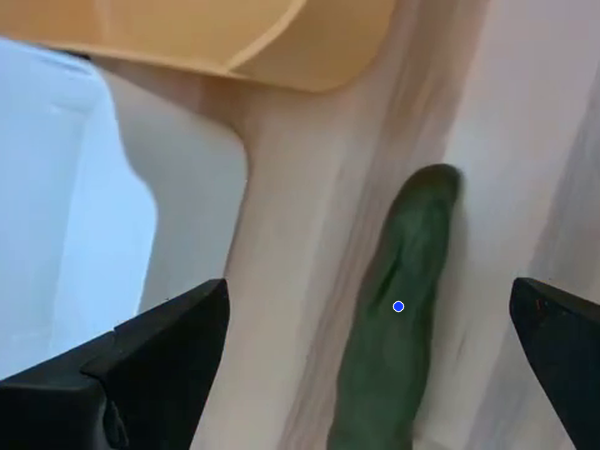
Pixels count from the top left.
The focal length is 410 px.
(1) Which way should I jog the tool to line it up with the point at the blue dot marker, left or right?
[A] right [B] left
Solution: [A]
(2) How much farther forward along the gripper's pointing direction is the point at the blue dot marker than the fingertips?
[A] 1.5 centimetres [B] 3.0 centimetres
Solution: [B]
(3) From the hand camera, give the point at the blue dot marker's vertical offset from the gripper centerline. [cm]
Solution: 2.0 centimetres down
